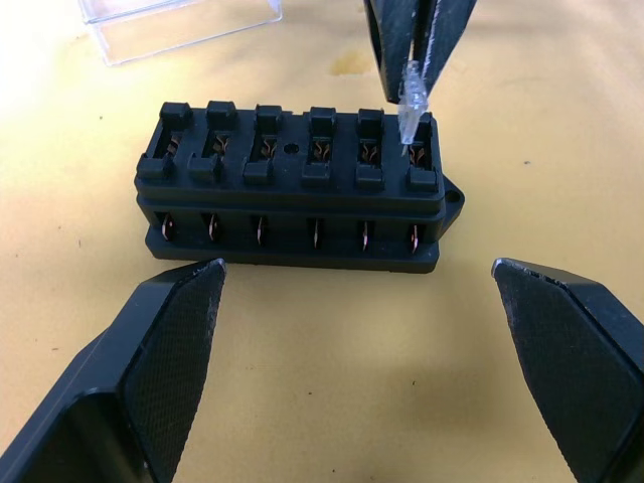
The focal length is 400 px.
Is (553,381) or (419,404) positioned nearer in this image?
(553,381)

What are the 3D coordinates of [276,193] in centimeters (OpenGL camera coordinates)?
(-1.2, 1.2, -11.0)

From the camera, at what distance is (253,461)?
0.325 ft

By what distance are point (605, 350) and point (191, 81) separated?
6.95 inches

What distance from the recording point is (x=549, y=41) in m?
0.192

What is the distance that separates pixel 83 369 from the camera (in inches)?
2.25

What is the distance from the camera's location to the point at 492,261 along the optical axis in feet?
0.414

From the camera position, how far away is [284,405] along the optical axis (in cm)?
10.6

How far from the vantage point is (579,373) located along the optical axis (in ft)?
0.227

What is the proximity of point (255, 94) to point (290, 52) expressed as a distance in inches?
1.30

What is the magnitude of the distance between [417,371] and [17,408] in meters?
0.109

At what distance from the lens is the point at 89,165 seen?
150 millimetres

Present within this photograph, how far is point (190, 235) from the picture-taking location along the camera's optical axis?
4.94 inches

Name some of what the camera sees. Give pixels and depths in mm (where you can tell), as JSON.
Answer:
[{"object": "clear cover", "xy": [180, 21]}, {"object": "fuse box", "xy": [292, 186], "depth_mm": 111}]

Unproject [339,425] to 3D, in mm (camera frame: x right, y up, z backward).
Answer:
(5, -50, -104)

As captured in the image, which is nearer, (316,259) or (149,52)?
(316,259)

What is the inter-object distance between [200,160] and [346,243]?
0.049 metres

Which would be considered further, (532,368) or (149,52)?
(149,52)
